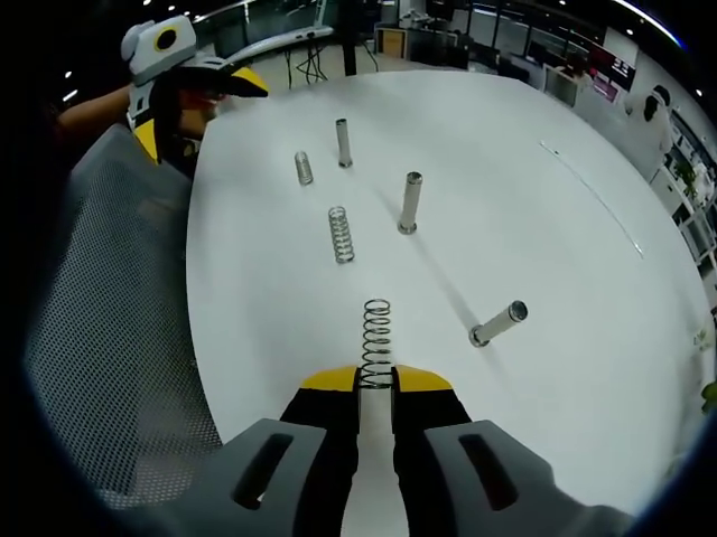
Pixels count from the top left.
The camera's distance to the point at (205, 224) comes out to 226 millimetres.
The actual distance between the point at (355, 95) and the point at (283, 309) is close to 449 millimetres.
Of the point at (458, 190) and the point at (283, 309), the one in front from the camera's view is the point at (283, 309).
Ranking the point at (551, 279) and the point at (355, 95) by depth, the farther comes out as the point at (355, 95).
The point at (253, 344) has a depth from the camera of 158 millimetres.
The point at (205, 224) lies at a distance from the point at (458, 190) of about 288 millimetres.
